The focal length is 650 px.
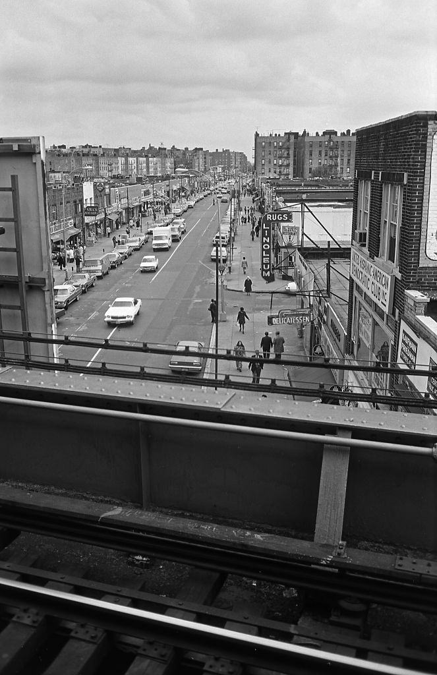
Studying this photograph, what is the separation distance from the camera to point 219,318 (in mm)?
38344

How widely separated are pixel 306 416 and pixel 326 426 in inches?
7.1

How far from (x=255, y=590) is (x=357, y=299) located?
13.4 meters

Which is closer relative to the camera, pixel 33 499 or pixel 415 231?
pixel 33 499

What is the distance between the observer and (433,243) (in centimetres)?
1216

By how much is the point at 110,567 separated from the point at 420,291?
889cm

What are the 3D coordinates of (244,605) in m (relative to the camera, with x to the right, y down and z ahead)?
(0.19, 1.97, 4.82)

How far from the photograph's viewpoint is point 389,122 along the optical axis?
13367 millimetres

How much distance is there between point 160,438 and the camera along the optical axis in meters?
6.05

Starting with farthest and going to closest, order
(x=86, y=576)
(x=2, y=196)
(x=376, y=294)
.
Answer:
(x=376, y=294)
(x=2, y=196)
(x=86, y=576)

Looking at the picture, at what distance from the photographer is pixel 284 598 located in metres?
5.00

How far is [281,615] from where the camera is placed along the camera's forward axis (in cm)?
481

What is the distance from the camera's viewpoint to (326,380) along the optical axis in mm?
19203

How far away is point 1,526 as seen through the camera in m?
5.73

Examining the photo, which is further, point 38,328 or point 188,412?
point 38,328

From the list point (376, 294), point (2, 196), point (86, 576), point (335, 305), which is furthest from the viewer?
point (335, 305)

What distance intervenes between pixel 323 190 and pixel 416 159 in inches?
1904

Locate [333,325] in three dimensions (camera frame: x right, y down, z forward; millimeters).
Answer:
(3692, -371, 21078)

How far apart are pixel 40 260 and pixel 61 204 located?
204ft

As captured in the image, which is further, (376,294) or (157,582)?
(376,294)

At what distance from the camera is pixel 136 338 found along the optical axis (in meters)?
33.5

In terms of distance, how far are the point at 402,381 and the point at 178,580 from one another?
8851mm

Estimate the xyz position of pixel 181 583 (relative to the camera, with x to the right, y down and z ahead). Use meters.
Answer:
(-0.29, 1.95, 5.21)
